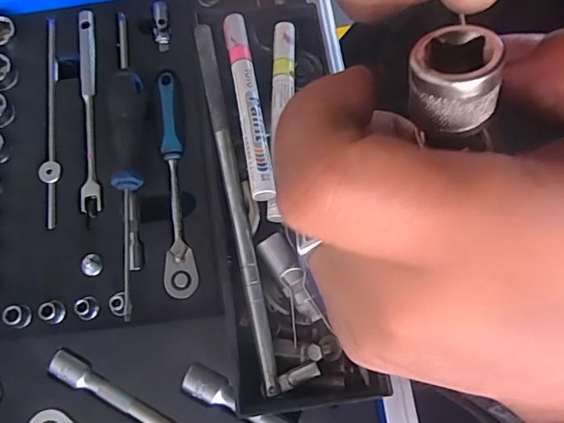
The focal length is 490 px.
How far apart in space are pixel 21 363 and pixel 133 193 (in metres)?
0.15

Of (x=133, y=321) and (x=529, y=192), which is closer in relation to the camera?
(x=529, y=192)

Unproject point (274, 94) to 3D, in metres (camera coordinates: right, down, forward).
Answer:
(-0.005, -0.079, 0.329)

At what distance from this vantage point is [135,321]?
0.34 meters

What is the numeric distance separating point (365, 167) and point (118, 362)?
30.0 centimetres

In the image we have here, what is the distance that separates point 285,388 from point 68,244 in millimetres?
197

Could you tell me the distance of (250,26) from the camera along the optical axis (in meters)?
0.35

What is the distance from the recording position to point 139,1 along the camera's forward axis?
427 millimetres

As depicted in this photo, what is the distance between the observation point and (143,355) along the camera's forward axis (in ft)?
1.11

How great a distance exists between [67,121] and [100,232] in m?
0.10

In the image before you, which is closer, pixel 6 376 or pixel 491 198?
pixel 491 198

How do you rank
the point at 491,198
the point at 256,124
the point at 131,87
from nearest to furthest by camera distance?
1. the point at 491,198
2. the point at 256,124
3. the point at 131,87

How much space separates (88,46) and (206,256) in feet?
0.70

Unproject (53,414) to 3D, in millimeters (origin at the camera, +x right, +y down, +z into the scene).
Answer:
(-158, 140, 324)

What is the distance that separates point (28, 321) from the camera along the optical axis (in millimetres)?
345

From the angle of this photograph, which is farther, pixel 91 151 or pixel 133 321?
pixel 91 151

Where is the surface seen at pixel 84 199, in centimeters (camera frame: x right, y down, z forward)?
(-15.6, -1.0, 37.4)

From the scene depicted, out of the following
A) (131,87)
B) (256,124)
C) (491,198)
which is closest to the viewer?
(491,198)

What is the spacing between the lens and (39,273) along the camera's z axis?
0.35 metres

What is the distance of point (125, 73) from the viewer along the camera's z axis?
37.5 centimetres

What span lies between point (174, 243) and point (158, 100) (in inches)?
5.01

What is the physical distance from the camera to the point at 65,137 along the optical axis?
0.39 m

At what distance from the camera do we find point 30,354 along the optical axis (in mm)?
336
